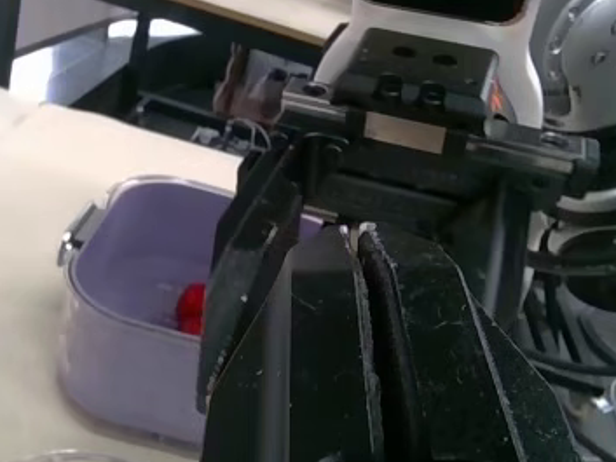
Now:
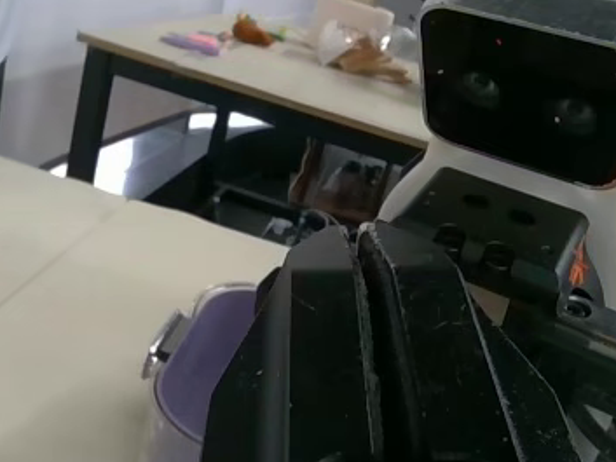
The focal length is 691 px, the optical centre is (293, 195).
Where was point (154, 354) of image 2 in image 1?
[67, 242]
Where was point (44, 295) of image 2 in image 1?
out of view
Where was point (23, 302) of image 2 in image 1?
out of view
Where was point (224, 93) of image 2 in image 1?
out of view
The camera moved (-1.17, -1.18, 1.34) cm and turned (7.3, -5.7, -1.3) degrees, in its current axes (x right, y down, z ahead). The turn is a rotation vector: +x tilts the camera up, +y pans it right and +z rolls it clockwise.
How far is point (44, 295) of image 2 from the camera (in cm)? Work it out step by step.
In image 1: out of view, so can't triangulate
Depth ≈ 47.5 cm
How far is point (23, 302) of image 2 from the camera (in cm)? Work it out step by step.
In image 1: out of view, so can't triangulate
Depth ≈ 46.2 cm
